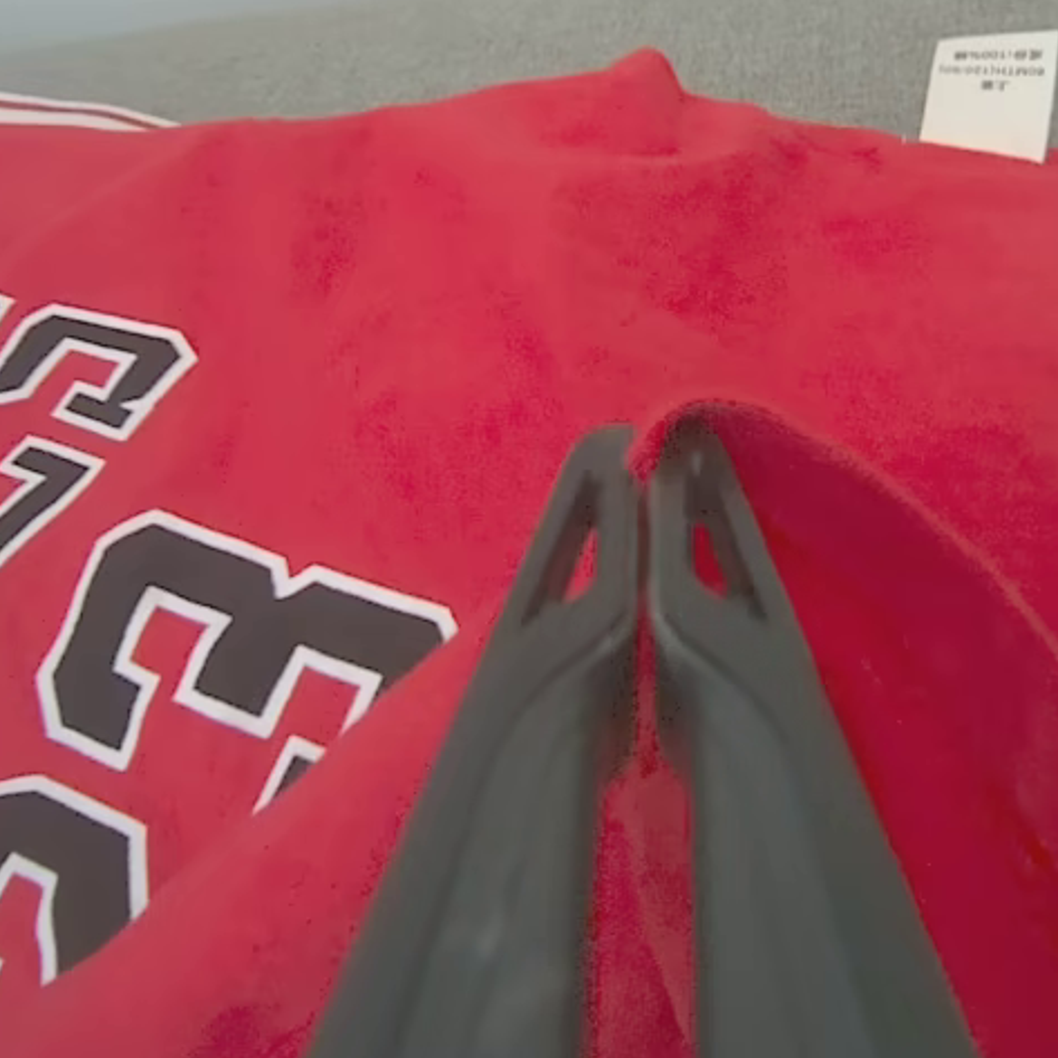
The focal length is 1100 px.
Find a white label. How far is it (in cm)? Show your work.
Location: (985, 112)
Endpoints: (930, 82), (1052, 96)
Apparent size = √((1052 - 930)² + (96 - 82)²) = 123 px
Real size ≈ 2.7 cm
Distance from the camera = focal length × real size / apparent size = 1100 × 2.7 / 123 = 24.1 cm
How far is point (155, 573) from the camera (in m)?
0.199
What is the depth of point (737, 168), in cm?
21.2
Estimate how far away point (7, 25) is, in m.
0.525
